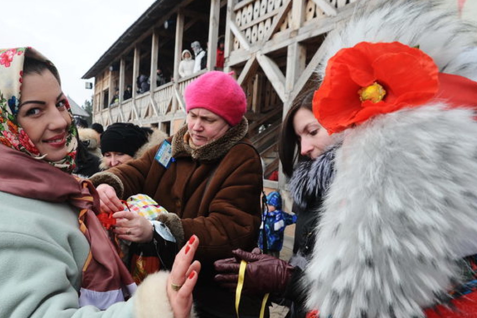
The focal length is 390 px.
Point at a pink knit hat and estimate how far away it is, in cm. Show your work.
Location: (217, 96)
Edges: (188, 85), (246, 108)
Span in the image = sqrt((246 - 188)**2 + (108 - 85)**2) = 62 px
True span ~ 19.2 cm
Depth = focal length * true span / span in the image = 390 * 19.2 / 62 = 120.8 cm
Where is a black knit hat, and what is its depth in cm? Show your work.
Location: (124, 138)
Edges: (101, 141), (150, 134)
Span in the image = sqrt((150 - 101)**2 + (141 - 134)**2) = 49 px
True span ~ 24.1 cm
Depth = focal length * true span / span in the image = 390 * 24.1 / 49 = 191.8 cm
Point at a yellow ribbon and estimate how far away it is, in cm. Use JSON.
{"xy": [240, 291], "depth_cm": 87.7}
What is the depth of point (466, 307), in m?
0.501
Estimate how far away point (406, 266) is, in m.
0.503
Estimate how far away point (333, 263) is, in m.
0.532
